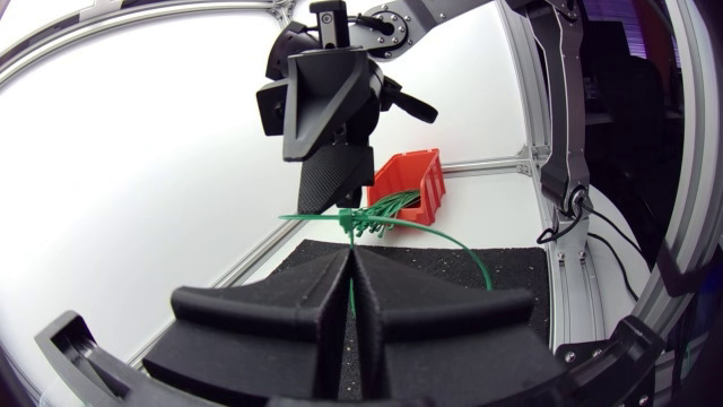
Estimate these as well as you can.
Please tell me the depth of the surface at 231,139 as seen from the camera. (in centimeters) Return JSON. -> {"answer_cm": 66.3}
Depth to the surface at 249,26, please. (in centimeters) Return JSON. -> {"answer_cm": 70.1}
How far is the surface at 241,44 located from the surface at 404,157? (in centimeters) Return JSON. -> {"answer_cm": 63.2}
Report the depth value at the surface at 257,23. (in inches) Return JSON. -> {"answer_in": 28.6}
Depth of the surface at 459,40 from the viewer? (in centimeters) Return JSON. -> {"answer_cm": 60.1}
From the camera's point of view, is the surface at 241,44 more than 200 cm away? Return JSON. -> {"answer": false}
